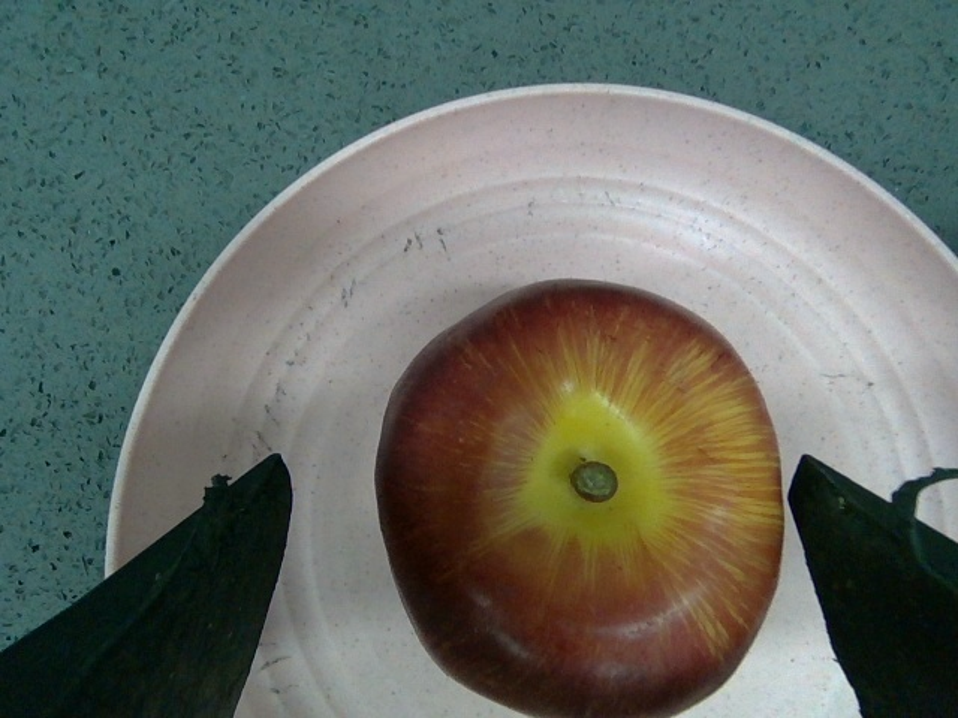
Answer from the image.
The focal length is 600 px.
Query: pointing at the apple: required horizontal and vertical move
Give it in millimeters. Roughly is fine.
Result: 5 millimetres to the right / 8 millimetres up
